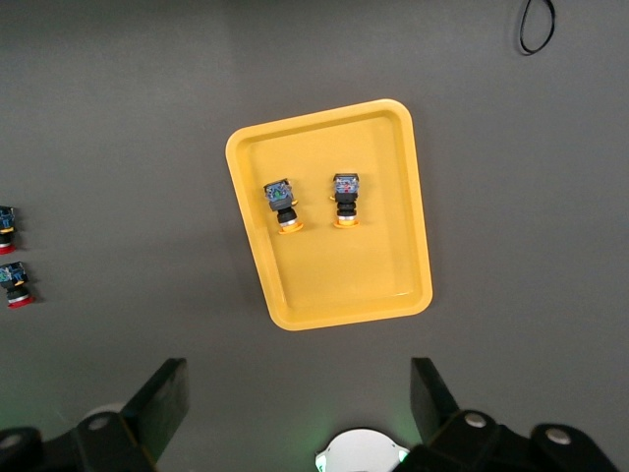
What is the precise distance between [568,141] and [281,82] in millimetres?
413

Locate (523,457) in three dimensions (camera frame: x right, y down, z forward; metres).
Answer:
(0.053, 0.057, 0.097)

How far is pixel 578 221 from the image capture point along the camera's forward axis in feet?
1.860

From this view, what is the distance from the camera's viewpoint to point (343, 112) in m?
0.516

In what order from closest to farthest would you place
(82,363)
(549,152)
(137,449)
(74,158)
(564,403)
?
1. (137,449)
2. (549,152)
3. (74,158)
4. (564,403)
5. (82,363)

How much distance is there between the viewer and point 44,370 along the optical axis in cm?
74.6

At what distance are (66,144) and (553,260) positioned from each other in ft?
2.576

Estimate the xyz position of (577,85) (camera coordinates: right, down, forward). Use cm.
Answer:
(35.0, -20.5, 50.6)

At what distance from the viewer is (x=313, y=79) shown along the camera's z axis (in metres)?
0.531

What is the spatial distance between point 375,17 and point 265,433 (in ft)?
2.459

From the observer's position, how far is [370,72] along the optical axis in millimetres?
522

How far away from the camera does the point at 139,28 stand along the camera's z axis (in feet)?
1.731

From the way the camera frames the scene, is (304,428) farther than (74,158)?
Yes

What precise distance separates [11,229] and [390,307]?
0.645 metres

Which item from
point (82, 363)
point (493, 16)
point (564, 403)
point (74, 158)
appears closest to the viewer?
point (493, 16)

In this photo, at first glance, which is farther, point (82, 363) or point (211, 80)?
point (82, 363)

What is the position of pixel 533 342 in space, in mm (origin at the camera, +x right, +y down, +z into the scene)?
(366, 178, 640)

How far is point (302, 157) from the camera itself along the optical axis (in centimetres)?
56.8

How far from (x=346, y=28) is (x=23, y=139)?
526 millimetres

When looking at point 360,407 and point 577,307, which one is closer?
point 577,307

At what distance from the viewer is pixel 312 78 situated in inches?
20.91

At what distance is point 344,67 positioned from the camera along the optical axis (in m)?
0.523

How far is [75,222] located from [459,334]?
67.8 cm
